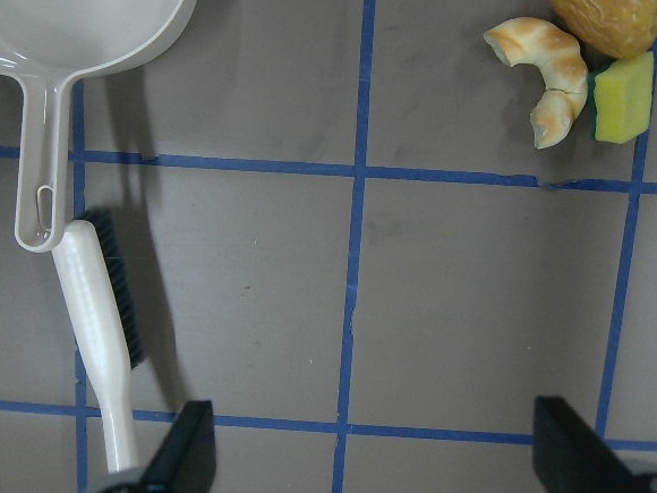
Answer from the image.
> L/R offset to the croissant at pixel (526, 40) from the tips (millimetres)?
right by 135 mm
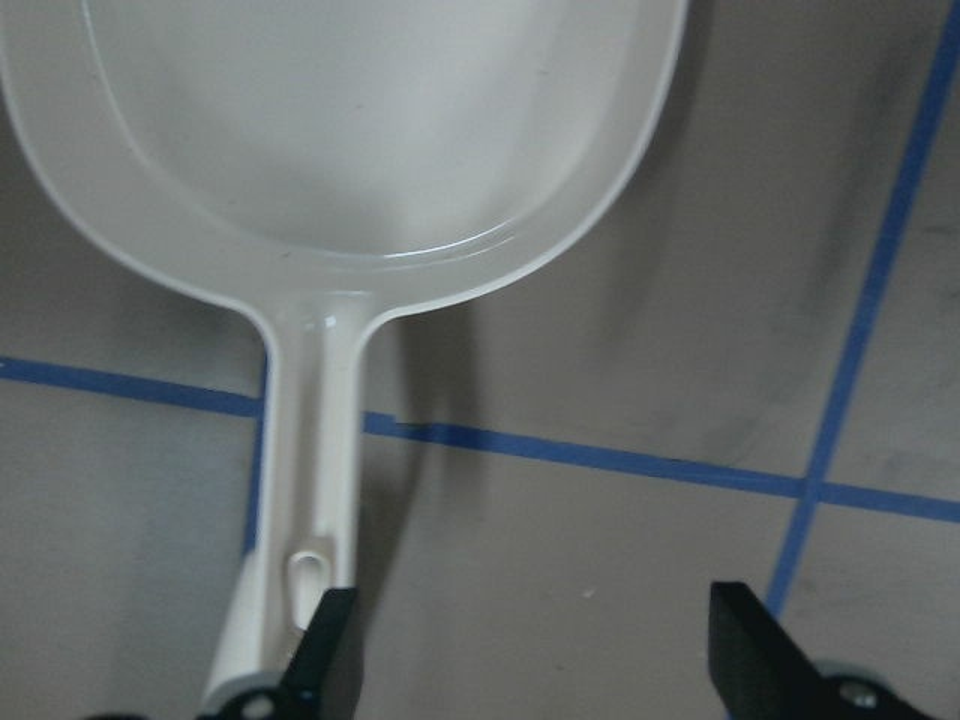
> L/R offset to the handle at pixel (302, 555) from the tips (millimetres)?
left by 72 mm
